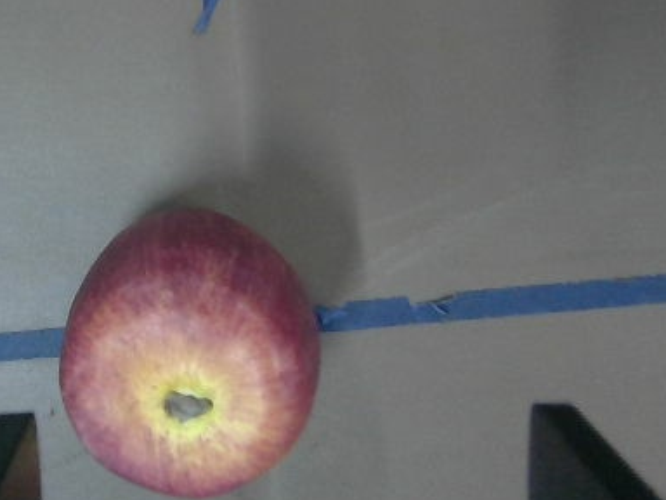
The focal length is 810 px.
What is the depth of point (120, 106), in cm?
25.1
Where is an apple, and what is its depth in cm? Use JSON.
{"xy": [189, 353], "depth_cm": 19.9}
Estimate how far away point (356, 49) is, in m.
0.25
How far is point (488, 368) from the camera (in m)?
0.26
